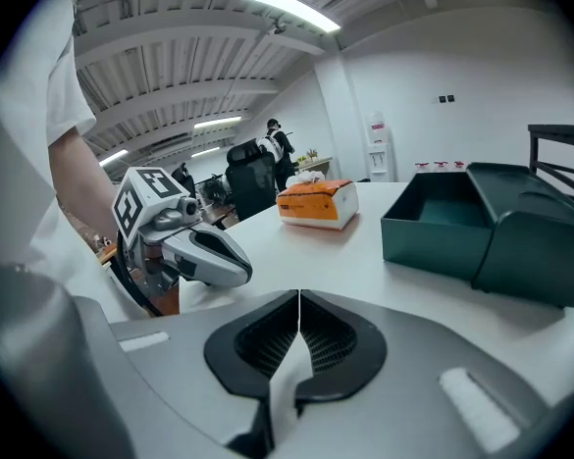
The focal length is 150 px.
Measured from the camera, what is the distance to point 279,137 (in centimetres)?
224.4

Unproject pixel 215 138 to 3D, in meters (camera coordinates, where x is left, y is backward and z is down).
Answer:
(2.711, -4.673, -3.304)

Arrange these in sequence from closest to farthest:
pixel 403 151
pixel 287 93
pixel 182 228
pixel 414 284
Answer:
pixel 414 284 < pixel 182 228 < pixel 403 151 < pixel 287 93

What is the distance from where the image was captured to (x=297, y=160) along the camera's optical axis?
3.026 m

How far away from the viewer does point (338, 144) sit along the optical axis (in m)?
2.487

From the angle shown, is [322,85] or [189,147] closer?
[322,85]

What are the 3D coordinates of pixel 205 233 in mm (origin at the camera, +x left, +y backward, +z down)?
(114, -196, 7)

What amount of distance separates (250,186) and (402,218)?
1.205 m

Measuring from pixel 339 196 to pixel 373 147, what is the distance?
7.363ft

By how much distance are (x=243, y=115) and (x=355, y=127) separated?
153.16 inches

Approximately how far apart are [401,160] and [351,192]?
2.468 meters

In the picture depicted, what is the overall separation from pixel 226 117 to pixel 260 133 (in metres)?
1.296

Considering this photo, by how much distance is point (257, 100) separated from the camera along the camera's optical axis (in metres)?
3.614

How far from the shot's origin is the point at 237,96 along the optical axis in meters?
3.173

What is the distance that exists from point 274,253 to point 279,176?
102.64 inches

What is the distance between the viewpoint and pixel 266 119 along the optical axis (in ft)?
12.214

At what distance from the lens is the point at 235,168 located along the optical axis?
1218 millimetres

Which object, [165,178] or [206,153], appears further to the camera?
[206,153]

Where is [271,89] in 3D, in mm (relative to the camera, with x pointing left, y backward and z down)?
(480, -2937, -3626)

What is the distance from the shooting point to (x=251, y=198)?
1.249 m

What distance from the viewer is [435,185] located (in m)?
0.218

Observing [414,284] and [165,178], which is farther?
[165,178]

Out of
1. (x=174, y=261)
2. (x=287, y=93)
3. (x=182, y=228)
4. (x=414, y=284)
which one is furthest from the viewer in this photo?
(x=287, y=93)
